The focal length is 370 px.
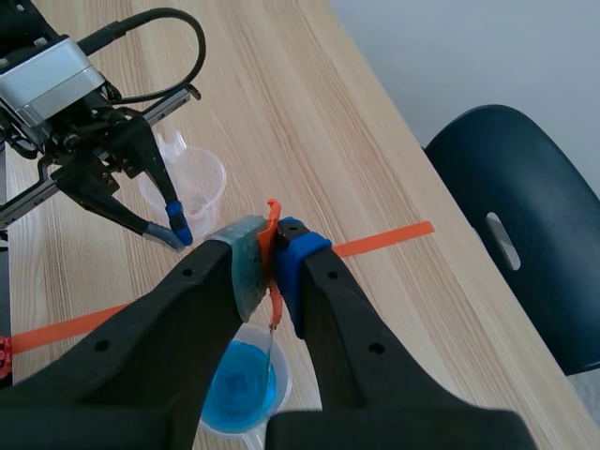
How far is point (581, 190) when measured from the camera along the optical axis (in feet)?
1.746

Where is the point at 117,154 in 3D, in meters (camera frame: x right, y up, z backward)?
(-0.127, 0.046, -0.246)

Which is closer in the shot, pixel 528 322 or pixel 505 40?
pixel 528 322

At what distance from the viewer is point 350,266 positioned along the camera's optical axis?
1.577ft

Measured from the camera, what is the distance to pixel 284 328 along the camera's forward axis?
1.406ft

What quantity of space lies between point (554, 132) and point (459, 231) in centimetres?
54.8

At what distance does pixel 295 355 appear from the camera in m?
0.417

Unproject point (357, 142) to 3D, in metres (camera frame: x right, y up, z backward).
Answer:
(0.082, 0.128, -0.585)

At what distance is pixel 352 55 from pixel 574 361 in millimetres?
601

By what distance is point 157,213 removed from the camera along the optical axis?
47.2 cm

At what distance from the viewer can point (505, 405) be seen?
42.6 cm

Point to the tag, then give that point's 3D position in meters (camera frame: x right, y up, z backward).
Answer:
(273, 235), at (-0.011, -0.004, -0.119)

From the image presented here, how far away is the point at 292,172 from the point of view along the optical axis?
0.537m

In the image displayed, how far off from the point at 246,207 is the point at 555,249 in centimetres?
45.5

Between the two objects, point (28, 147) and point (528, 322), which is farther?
point (528, 322)

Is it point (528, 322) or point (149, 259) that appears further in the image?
point (528, 322)

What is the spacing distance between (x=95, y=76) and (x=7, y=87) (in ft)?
0.119

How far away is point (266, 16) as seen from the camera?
70.1cm

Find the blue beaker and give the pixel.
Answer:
(246, 386)
